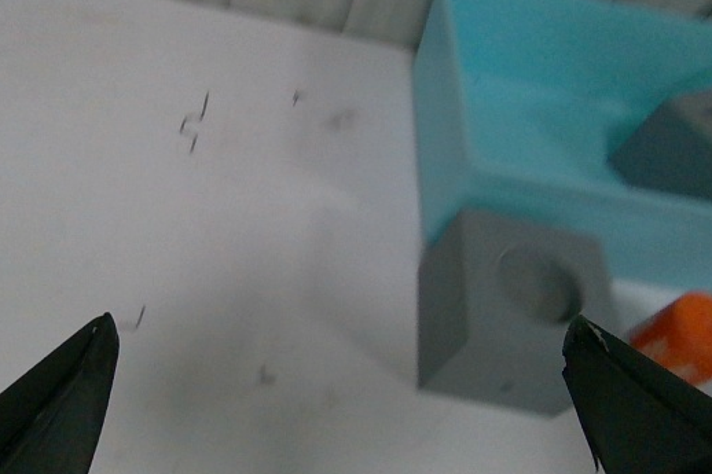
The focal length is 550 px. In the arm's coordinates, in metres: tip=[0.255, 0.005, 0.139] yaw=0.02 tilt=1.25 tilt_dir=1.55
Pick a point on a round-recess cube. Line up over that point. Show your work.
Round-recess cube: pixel (513, 312)
Where the gripper would land: below the picture
Error right in the picture ≈ 0.145 m
Error up in the picture ≈ 0.103 m
Picture right, in the arm's axes = (cos(yaw), sin(yaw)) = (cos(0.02), sin(0.02)) = (1.000, 0.020)
Picture up, in the arm's axes = (-sin(yaw), cos(yaw)) = (-0.020, 1.000)
Move = error right × picture right + error up × picture up = 0.145 × (1.000, 0.020) + 0.103 × (-0.020, 1.000) = (0.143, 0.106) m
New position = tip + move = (0.255, 0.005) + (0.143, 0.106) = (0.398, 0.111) m
Length of the move = √(0.143² + 0.106²) = 0.178 m
Lined up already (within 0.02 m)? 0.178 ≥ 0.02, so no
